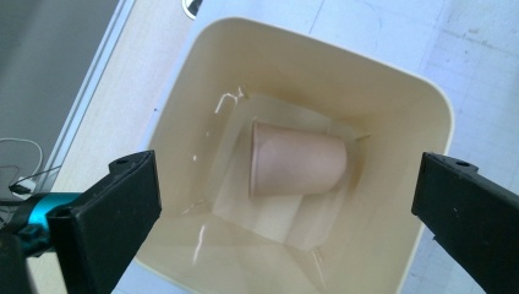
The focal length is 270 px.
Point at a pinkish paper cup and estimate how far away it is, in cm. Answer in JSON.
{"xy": [296, 167], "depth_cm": 22.5}
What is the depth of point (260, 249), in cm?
24.4
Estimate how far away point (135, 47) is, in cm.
34.2
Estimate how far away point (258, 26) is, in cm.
15.9
